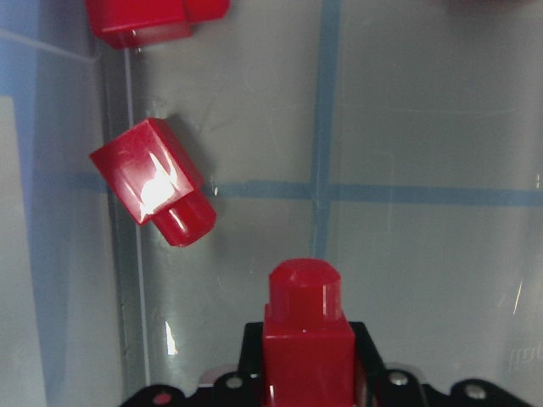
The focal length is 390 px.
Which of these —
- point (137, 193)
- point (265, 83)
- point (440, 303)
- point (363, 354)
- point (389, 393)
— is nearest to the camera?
point (389, 393)

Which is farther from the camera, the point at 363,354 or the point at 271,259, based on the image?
the point at 271,259

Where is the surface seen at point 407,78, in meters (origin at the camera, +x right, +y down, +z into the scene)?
(0.072, -0.068, 0.213)

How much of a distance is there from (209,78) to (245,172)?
0.170ft

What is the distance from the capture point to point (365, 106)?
0.702 feet

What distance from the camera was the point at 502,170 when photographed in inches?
9.04

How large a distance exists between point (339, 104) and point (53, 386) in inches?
7.28

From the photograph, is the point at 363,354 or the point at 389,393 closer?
the point at 389,393

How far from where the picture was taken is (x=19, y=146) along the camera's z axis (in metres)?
0.136

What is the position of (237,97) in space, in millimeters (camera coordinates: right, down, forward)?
(-19, -55, 205)

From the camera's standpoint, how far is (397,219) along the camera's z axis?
0.746 feet

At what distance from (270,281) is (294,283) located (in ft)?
0.044

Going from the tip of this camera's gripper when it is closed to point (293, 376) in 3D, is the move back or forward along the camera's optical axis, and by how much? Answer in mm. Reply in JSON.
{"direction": "back", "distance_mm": 28}

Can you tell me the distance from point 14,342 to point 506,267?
0.256 m

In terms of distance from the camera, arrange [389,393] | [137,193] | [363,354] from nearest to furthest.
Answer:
[389,393]
[363,354]
[137,193]

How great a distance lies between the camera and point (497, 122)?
0.223m

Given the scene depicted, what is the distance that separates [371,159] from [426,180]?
3.5 centimetres

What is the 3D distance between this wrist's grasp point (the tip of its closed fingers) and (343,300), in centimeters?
7.7

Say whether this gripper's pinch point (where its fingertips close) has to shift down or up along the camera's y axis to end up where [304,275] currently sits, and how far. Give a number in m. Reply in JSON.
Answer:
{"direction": "up", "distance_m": 0.032}

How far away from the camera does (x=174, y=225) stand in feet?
0.588

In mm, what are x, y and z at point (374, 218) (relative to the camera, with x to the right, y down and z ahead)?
(57, 9, 226)

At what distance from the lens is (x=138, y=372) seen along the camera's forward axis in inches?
8.89

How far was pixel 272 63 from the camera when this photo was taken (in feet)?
0.665

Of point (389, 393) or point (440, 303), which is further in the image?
point (440, 303)

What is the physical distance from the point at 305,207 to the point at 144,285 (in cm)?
9.9

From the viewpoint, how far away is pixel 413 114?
21.8cm

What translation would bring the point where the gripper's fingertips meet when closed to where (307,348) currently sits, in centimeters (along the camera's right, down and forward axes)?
(-0.1, -0.9, -2.8)
